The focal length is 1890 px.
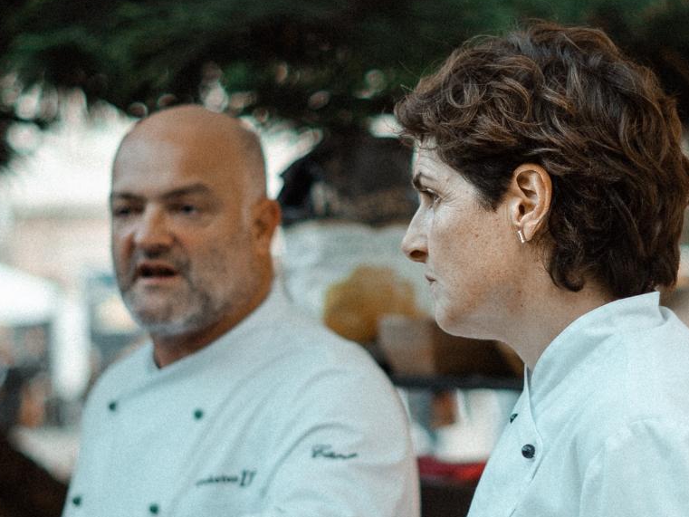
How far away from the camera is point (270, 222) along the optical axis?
294cm

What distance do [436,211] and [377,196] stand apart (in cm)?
219

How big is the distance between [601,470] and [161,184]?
1274mm

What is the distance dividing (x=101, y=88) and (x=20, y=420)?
13.8 metres

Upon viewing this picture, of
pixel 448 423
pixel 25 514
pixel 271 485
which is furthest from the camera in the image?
pixel 25 514

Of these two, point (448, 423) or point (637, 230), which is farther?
point (448, 423)

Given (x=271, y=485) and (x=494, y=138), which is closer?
(x=494, y=138)

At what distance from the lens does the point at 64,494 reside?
5900 millimetres

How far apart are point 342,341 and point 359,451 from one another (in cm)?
28

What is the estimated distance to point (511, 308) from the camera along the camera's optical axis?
1879 millimetres

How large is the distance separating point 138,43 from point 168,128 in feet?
6.82

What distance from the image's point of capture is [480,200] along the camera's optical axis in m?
1.86

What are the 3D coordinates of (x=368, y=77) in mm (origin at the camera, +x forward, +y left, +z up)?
(5204, -64, 493)

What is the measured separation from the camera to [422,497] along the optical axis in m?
3.84

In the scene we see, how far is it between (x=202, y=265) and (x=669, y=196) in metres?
1.07

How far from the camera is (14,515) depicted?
18.8 ft

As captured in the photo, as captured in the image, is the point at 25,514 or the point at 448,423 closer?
the point at 448,423

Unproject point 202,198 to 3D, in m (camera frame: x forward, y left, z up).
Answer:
(2.83, 0.21, 0.09)

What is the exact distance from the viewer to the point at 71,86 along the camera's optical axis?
17.9ft

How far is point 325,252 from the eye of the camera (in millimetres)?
4097

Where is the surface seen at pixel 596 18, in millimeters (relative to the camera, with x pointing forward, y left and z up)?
(5915, -779, 741)

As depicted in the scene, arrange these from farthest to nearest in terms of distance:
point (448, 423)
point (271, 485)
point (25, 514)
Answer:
point (25, 514), point (448, 423), point (271, 485)

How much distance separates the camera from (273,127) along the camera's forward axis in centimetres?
522
